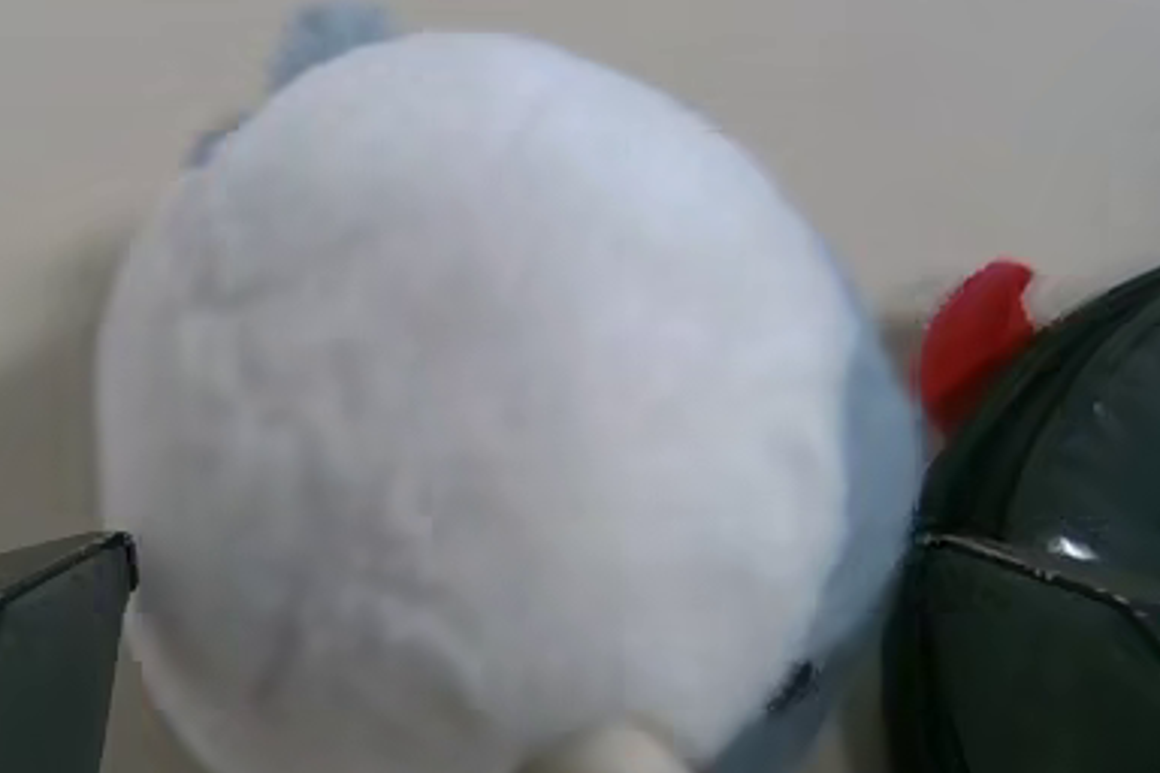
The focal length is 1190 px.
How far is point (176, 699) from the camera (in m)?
0.10
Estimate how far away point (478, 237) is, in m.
0.09
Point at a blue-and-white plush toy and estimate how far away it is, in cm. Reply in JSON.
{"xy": [509, 430], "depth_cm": 8.9}
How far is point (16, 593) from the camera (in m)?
0.08
